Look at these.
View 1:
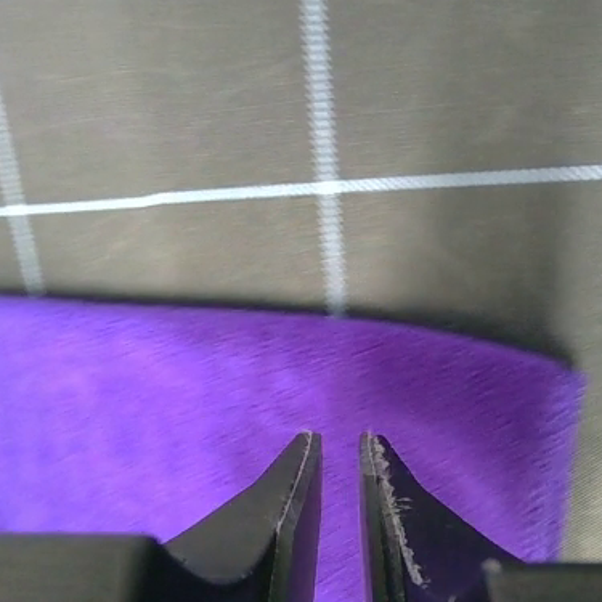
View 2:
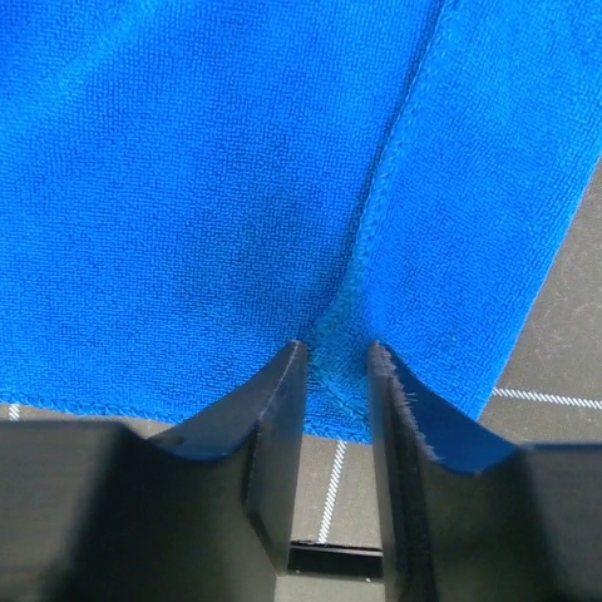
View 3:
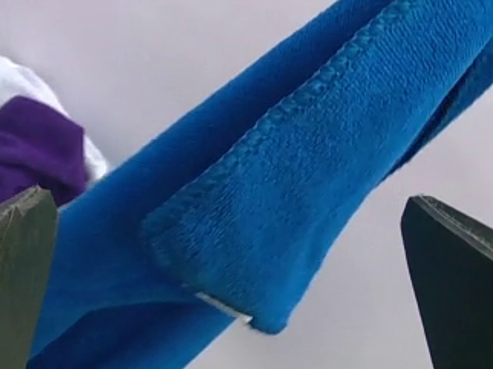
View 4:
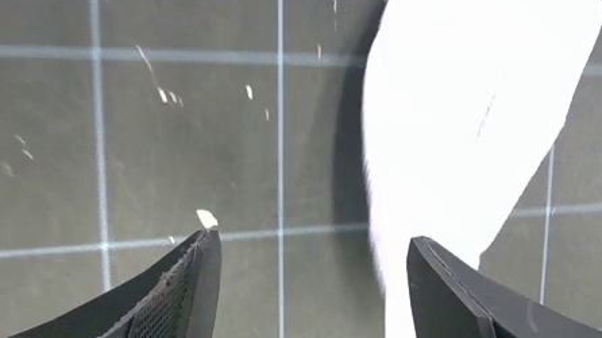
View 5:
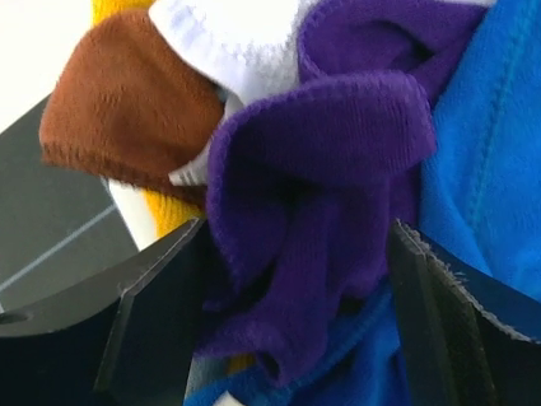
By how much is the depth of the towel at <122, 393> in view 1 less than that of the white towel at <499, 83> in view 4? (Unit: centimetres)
17.3 cm
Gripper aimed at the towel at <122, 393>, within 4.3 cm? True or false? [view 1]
False
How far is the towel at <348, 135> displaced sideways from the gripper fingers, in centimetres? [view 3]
3.1 cm right
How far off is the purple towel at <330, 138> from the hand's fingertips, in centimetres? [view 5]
3.6 cm
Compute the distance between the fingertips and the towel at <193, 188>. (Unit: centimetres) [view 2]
6.5 cm
